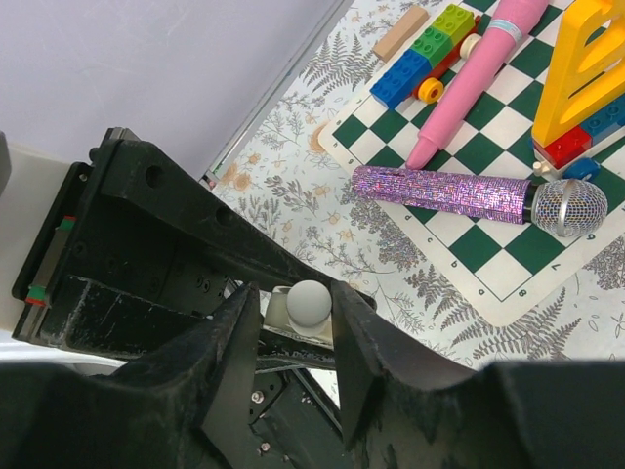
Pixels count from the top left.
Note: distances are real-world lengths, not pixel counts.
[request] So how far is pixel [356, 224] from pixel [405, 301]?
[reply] 11.0 centimeters
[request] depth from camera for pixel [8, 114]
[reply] 51.3 centimeters
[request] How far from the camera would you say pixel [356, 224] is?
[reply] 50.2 centimeters
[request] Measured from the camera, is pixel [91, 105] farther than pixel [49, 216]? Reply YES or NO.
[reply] YES
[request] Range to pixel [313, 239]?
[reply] 52.8 centimeters
